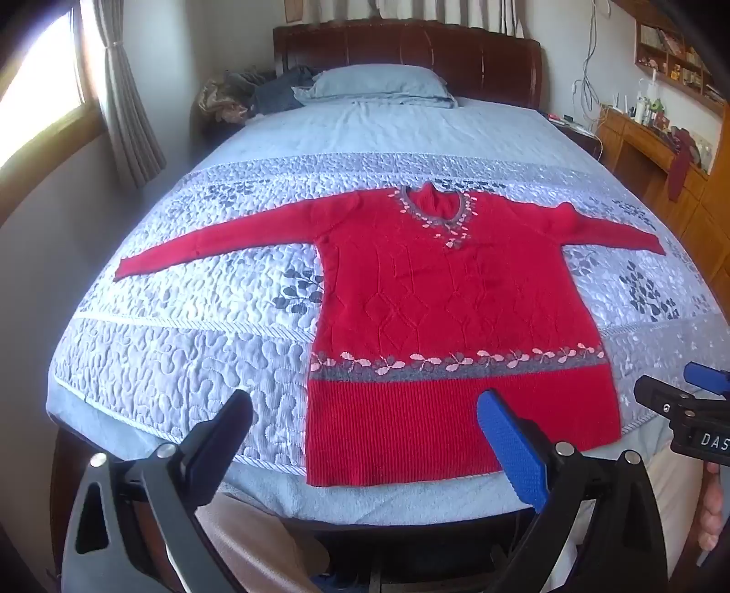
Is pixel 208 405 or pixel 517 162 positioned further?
pixel 517 162

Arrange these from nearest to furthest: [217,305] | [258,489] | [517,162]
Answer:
[258,489], [217,305], [517,162]

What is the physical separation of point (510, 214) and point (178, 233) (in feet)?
2.38

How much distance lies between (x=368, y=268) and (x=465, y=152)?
64.8 centimetres

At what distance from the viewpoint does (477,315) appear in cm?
34.3

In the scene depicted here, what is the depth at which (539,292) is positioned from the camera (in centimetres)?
36.9

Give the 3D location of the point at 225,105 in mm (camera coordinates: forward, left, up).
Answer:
(1250, 874, 1293)

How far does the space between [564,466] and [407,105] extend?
149.6cm

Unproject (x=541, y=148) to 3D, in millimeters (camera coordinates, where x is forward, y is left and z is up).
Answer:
(813, -709, 651)

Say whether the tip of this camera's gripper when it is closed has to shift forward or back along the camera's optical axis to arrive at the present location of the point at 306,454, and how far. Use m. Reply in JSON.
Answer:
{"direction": "forward", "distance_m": 0.114}

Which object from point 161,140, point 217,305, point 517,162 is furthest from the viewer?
point 161,140

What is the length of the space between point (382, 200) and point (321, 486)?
52.8cm

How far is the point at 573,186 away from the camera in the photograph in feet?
1.99

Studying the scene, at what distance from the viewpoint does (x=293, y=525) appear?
23.8cm

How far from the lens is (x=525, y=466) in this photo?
6.9 centimetres

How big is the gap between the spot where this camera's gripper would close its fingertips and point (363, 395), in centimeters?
15.9

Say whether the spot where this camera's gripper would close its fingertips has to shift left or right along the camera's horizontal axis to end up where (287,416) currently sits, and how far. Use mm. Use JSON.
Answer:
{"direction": "left", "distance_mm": 80}

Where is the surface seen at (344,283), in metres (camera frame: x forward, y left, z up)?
(0.388, 0.027, 0.038)

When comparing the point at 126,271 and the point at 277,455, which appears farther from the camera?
the point at 126,271

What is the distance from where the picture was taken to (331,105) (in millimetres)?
1126

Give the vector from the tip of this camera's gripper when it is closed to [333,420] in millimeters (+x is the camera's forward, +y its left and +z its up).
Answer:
(133, 31, -75)

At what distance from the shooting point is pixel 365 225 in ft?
1.62

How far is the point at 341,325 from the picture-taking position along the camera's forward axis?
13.31 inches

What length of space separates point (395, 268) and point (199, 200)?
557mm

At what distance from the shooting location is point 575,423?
24.3 cm

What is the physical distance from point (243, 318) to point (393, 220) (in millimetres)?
325

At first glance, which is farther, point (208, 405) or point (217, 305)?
point (217, 305)
